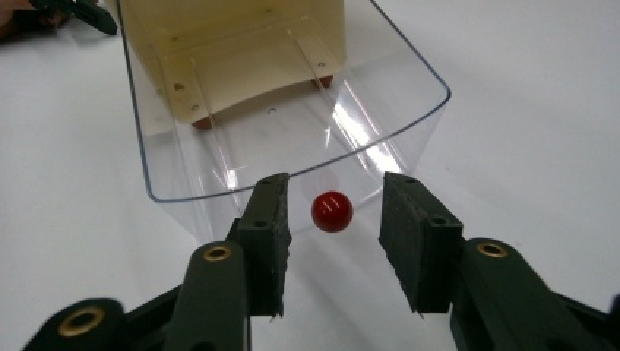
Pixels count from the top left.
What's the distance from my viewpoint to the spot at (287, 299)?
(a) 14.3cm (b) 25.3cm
(a)
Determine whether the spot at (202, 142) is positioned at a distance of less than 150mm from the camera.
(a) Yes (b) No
(b)
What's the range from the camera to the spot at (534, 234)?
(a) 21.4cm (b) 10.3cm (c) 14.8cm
(c)
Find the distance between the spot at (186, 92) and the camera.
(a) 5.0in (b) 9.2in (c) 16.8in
(b)
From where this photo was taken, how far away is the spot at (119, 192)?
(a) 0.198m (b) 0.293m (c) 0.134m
(a)
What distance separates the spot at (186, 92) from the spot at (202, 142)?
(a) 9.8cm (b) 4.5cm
(b)
